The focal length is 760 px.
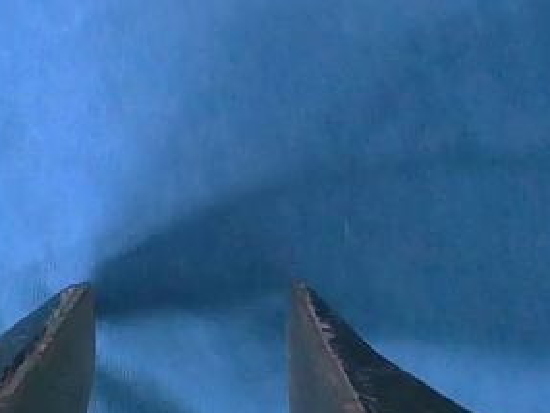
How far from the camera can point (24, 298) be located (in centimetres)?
15.9

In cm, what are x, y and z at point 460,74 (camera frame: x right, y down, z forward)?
(3.1, -2.3, 13.2)

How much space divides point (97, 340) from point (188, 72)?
63 millimetres

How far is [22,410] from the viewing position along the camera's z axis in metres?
0.094

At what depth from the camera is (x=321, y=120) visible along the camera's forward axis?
13.6 centimetres

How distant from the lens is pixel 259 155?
0.456 feet

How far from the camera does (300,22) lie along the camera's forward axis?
13.0cm

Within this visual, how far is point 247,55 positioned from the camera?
132 millimetres

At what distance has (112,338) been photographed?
160 mm

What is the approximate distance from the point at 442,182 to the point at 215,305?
0.052m

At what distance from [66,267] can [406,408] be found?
0.088 metres

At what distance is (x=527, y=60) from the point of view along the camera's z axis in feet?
0.431

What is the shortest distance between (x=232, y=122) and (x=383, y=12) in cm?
3.2

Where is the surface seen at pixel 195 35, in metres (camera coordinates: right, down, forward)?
(-0.014, -0.030, 0.132)

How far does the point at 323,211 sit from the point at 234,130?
23mm

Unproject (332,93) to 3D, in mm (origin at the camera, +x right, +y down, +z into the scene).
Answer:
(10, -20, 134)

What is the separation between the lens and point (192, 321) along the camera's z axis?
0.519 feet

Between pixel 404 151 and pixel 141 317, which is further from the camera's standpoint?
pixel 141 317
